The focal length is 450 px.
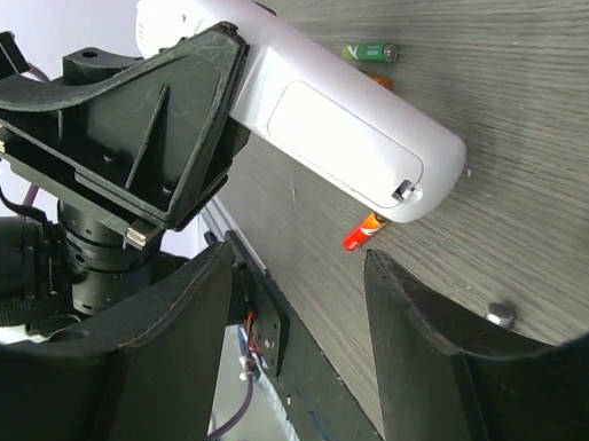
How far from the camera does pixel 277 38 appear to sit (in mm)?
161

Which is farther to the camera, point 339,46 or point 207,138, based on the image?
point 339,46

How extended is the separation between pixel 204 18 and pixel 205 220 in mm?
546

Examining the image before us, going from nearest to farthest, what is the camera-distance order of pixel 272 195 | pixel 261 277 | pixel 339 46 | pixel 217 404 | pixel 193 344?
1. pixel 193 344
2. pixel 339 46
3. pixel 272 195
4. pixel 261 277
5. pixel 217 404

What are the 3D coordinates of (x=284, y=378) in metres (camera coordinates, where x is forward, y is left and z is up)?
(0.411, 0.009, -0.142)

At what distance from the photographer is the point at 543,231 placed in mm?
155

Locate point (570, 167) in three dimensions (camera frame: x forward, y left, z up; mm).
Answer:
(144, -91, 17)

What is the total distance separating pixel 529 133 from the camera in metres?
0.156

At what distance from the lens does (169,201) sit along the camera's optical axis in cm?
18.9

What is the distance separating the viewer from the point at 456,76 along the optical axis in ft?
0.614

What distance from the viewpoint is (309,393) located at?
0.364 m

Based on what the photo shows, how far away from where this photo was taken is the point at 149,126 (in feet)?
0.581

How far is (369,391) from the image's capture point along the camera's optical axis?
0.280m

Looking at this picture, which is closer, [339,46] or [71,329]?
[71,329]

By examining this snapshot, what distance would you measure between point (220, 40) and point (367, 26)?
12.5cm

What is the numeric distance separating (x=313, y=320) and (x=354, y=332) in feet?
0.221

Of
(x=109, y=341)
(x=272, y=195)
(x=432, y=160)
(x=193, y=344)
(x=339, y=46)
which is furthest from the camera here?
(x=272, y=195)

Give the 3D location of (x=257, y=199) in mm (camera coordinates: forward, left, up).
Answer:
(461, 38, 21)

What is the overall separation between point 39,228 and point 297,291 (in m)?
0.200

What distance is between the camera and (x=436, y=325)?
82 millimetres

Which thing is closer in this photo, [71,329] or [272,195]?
[71,329]

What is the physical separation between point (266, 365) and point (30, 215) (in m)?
0.270

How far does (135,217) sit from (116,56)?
92mm
